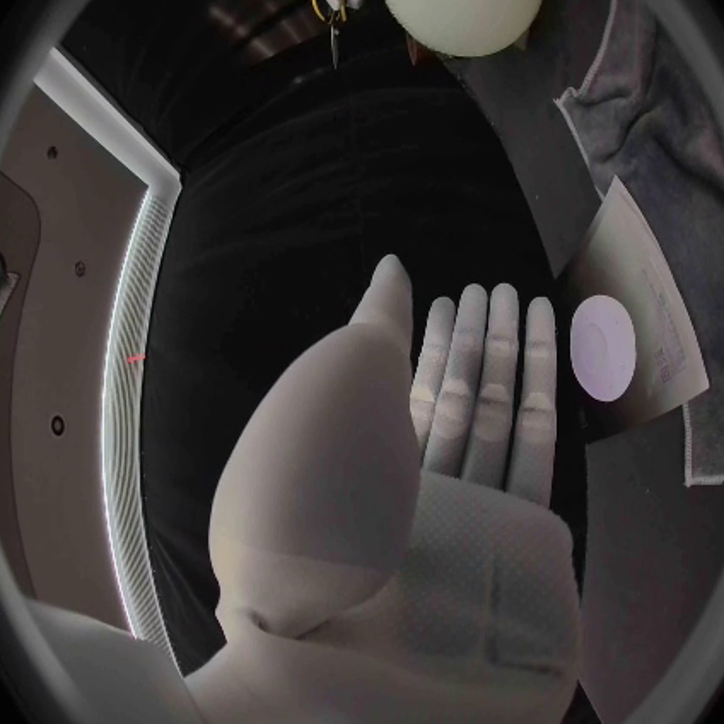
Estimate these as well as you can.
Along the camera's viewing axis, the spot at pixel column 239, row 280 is 76.3cm out.
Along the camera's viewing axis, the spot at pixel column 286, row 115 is 84.0cm out.
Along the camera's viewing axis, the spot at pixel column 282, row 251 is 72.5cm out.
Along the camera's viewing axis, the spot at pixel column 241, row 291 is 75.3cm out.
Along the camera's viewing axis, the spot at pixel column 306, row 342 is 64.7cm out.
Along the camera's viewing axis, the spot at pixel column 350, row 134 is 72.4cm out.
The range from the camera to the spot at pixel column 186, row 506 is 69.8cm.
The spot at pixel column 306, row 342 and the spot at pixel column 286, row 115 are 94.8cm apart.
